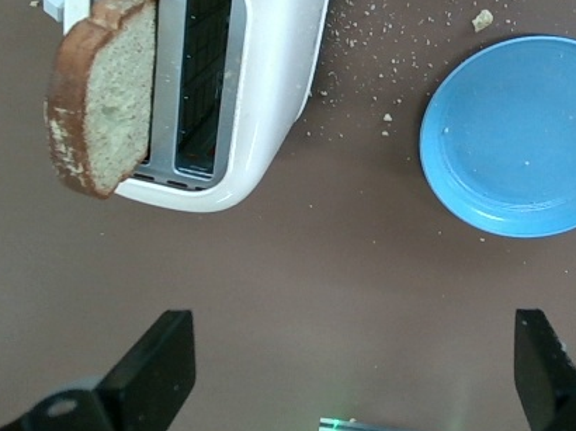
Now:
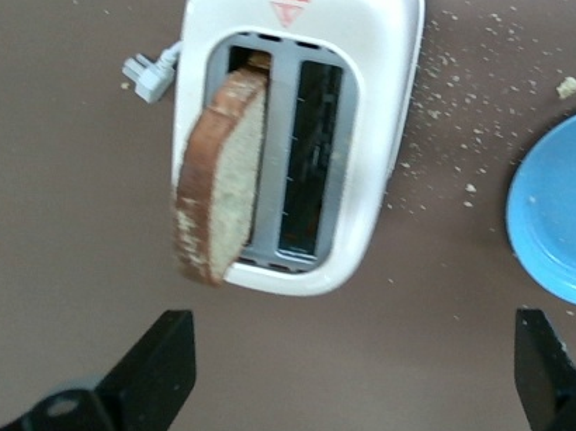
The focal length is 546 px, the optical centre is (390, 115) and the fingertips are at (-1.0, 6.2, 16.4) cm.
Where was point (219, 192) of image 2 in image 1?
[97, 104]
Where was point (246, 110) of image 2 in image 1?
[127, 23]
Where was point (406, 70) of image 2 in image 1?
out of view
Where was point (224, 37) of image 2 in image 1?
out of view
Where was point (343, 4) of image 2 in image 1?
out of view
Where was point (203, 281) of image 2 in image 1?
[86, 192]
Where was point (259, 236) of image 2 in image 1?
[156, 153]
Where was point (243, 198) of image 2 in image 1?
[133, 114]
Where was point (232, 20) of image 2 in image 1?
out of view
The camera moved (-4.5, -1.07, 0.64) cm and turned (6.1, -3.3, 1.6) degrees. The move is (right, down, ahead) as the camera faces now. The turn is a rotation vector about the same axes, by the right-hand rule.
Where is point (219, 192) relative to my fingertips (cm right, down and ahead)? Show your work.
Same point in image 1: (97, 104)
Lens distortion: small
Corrected for the turn = (97, 104) rotated by (-6.1, 3.3, -1.6) degrees = (136, 169)
Shift in x = 136 - 219 = -83 px
Pixels from centre = 136 - 390 = -254 px
Depth = (focal length × move right - pixels from centre × move ahead) / shift = (546 × (-4.5) - (-254) × 0.64) / (-83) = (-2457 - (-162.56)) / (-83) = -2294.44 / (-83) = 27.6 cm
Right of the camera = (x - centre x) × depth / focal length = (219 - 390) × 27.6 / 546 = -8.6 cm
Down from the camera = (y - centre y) × depth / focal length = (192 - 115) × 27.6 / 546 = 3.9 cm
Offset = (right, down, depth) - fingertips = (-8.6, 3.9, 27.6) - (-1.0, 6.2, 16.4) = (-7.6, -2.3, 11.2) cm
Between the fingers? no
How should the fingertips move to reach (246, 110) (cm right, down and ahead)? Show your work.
Same point in image 1: (127, 23)
Lens distortion: small
Corrected for the turn = (127, 23) rotated by (-6.1, 3.3, -1.6) degrees = (166, 90)
Shift in x = 166 - 246 = -80 px
Pixels from centre = 166 - 390 = -224 px
Depth = (focal length × move right - pixels from centre × move ahead) / shift = (546 × (-4.5) - (-224) × 0.64) / (-80) = (-2457 - (-143.36)) / (-80) = -2313.64 / (-80) = 28.9 cm
Right of the camera = (x - centre x) × depth / focal length = (246 - 390) × 28.9 / 546 = -7.6 cm
Down from the camera = (y - centre y) × depth / focal length = (110 - 115) × 28.9 / 546 = -0.3 cm
Offset = (right, down, depth) - fingertips = (-7.6, -0.3, 28.9) - (-1.0, 6.2, 16.4) = (-6.6, -6.5, 12.5) cm
Between the fingers? no
